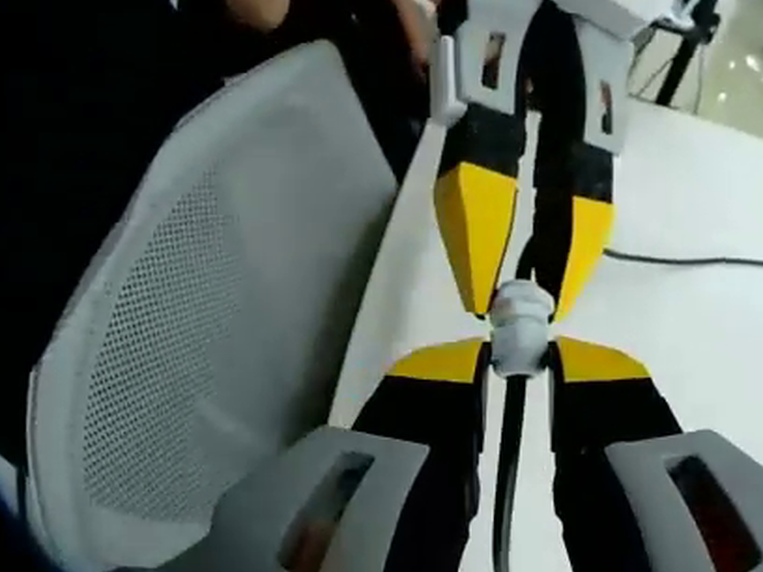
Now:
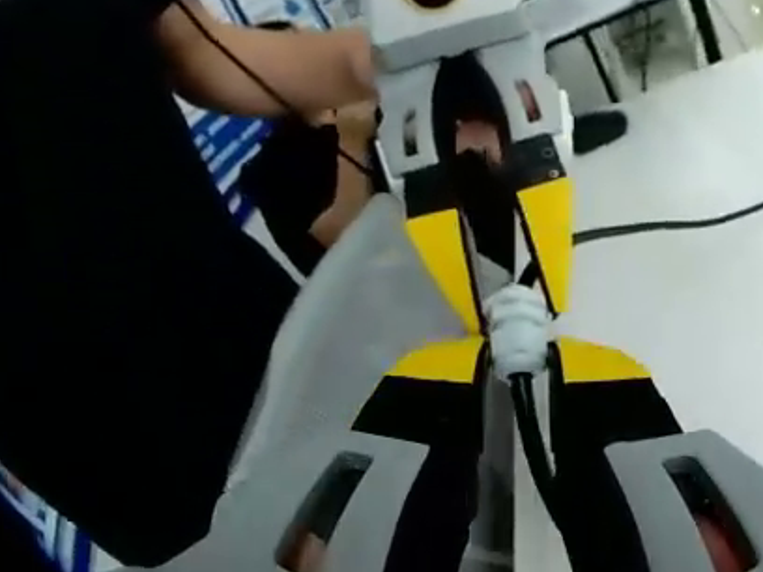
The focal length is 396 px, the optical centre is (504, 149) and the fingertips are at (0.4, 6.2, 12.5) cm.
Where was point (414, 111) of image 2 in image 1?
[502, 36]
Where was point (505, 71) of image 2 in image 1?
[596, 63]
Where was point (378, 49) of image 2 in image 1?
out of view
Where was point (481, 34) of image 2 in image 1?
[602, 14]
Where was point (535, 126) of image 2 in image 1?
[605, 138]
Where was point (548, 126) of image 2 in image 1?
[614, 145]
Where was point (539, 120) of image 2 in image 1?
[609, 135]
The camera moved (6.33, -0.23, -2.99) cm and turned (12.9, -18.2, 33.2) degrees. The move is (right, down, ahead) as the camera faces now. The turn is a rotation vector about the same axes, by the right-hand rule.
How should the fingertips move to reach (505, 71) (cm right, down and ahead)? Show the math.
Match in image 1: (596, 63)
Lens distortion: small
Without the rotation = (596, 63) rotated by (-12.9, 18.2, -33.2) degrees = (686, 69)
Parallax in x = 686 − 505 = 181 px
Pixels from centre = 686 − 504 = 182 px
Depth = (focal length × move right − pixels from centre × move ahead) / parallax = (396 × 6.33 − 182 × (-2.99)) / 181 = (2506.68 − (-544.18)) / 181 = 3050.86 / 181 = 16.9 cm
Right of the camera = (x − centre x) × depth / focal length = (505 − 504) × 16.9 / 396 = 0.0 cm
Down from the camera = (y − centre y) × depth / focal length = (71 − 149) × 16.9 / 396 = -3.3 cm
From the fingertips = (right, down, depth) − fingertips = (0.0, -3.3, 16.9) − (0.4, 6.2, 12.5) = (-0.4, -9.5, 4.4) cm
If I closed now, would that point be between the fingertips? no
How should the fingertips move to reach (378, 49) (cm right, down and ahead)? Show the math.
Match in image 1: out of view, so can't triangulate
Estimated depth ≈ 15.7 cm
Right of the camera ≈ -5.3 cm
Down from the camera ≈ -4.2 cm
From the fingertips = (right, down, depth) − fingertips = (-5.3, -4.2, 15.7) − (0.4, 6.2, 12.5) = (-5.7, -10.4, 3.2) cm
If I closed now, would that point be between the fingertips? no
